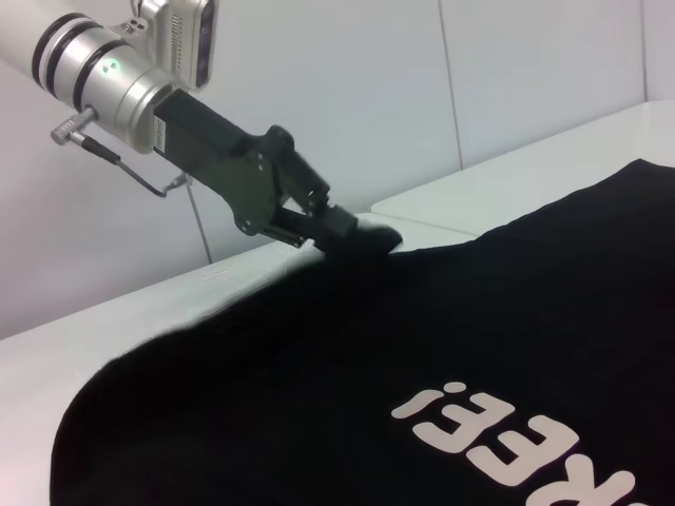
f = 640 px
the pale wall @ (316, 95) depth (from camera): 80.6 cm.
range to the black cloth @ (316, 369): 45.1 cm.
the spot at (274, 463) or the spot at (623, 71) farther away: The spot at (623, 71).
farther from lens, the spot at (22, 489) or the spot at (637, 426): The spot at (22, 489).
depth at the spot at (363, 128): 84.8 cm.
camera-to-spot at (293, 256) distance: 72.0 cm.
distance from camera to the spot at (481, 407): 36.9 cm.
